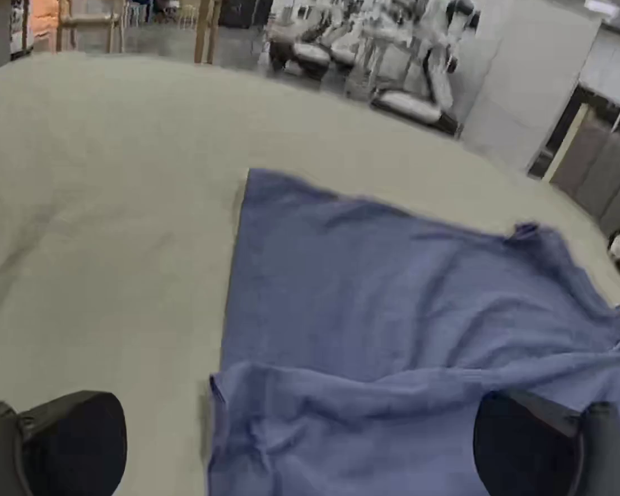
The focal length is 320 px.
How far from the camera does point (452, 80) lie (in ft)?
10.25

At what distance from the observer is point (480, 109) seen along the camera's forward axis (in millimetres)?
2776

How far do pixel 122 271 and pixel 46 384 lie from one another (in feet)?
0.34

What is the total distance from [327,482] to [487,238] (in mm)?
420

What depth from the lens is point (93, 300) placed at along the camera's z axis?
0.19m

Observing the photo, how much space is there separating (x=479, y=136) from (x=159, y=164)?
3.31m

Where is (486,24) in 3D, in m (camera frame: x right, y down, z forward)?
(1.914, -2.369, 2.510)

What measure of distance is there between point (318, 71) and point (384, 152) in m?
3.24

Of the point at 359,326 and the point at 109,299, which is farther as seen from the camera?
the point at 359,326

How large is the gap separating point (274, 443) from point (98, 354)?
118 mm

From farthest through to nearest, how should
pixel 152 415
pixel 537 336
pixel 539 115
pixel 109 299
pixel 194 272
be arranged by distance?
pixel 539 115 → pixel 537 336 → pixel 194 272 → pixel 109 299 → pixel 152 415

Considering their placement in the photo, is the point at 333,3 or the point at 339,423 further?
the point at 333,3

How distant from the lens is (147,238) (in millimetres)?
247

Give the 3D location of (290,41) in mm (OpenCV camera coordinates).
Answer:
(-201, -2296, 3048)

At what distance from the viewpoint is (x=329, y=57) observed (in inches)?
127.79

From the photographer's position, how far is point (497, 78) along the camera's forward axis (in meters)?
2.52

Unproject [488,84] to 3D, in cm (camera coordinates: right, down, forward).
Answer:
(182.4, -164.7, 264.1)

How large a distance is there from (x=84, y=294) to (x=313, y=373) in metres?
0.17

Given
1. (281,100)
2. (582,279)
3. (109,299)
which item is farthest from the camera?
(281,100)

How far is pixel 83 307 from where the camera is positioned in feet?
0.59

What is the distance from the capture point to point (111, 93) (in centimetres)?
48.7

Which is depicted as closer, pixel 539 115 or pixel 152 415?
pixel 152 415

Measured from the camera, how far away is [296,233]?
30.6cm
